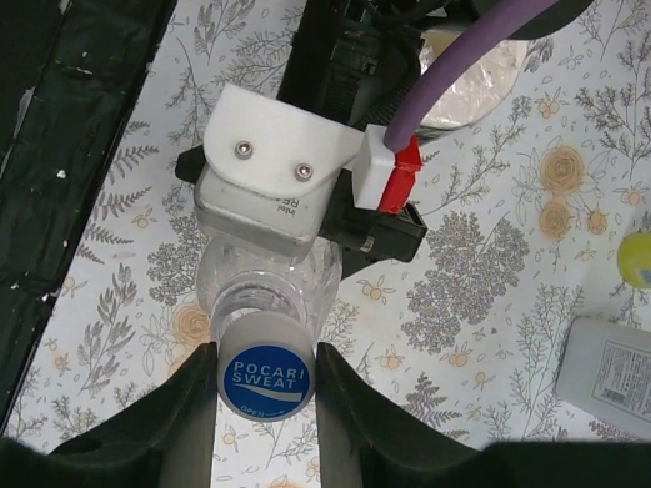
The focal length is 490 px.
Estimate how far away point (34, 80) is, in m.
0.357
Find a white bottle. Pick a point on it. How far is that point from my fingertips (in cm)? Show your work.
Where the fingertips would meet: at (268, 355), depth ≈ 14.9 cm
White bottle: at (615, 375), depth ≈ 36.5 cm
Ahead = object depth - fingertip depth = 36.5 - 14.9 = 21.6 cm
Right of the fingertips ≈ 25.9 cm
Down from the fingertips ≈ 4.3 cm
Straight-line distance = sqrt(ahead^2 + right^2 + down^2) = sqrt(21.6^2 + 25.9^2 + 4.3^2) = 34.0 cm
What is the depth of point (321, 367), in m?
0.132
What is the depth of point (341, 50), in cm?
20.3
